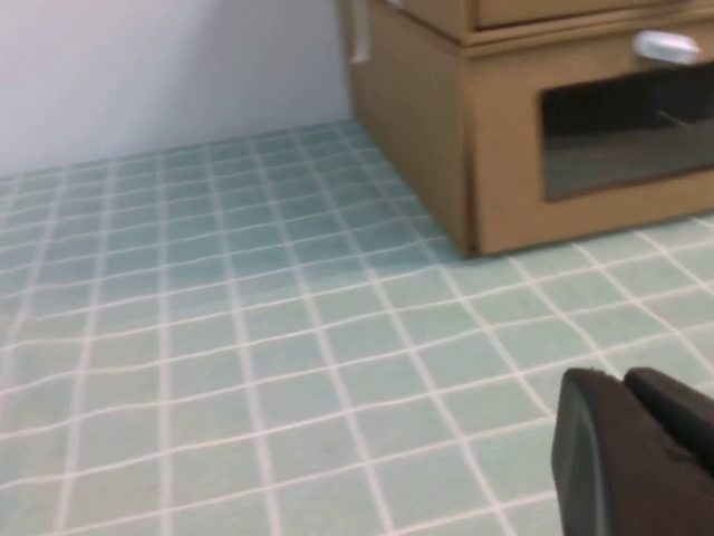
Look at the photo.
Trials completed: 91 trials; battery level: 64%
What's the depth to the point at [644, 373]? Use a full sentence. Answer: By my estimate, the point at [644, 373] is 0.113 metres from the camera.
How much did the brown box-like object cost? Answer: I can't tell its price from the photo.
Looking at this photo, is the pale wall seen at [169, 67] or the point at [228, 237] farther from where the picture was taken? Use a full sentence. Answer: Between the pale wall seen at [169, 67] and the point at [228, 237], the more distant from the lens is the pale wall seen at [169, 67].
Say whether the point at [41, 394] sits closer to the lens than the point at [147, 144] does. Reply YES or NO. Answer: YES.
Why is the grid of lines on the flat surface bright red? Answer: The grid lines aren't red; they are white or very pale.
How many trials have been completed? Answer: 91 trials have been completed.
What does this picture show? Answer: A pale greenish surface with a grid of light lines stretches toward a pale wall, with a brown box-like object that has a dark opening at the upper right and a dark gripper part at the lower right.
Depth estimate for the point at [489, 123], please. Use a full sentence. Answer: From where the picture was taken, the point at [489, 123] is about 0.424 metres away.
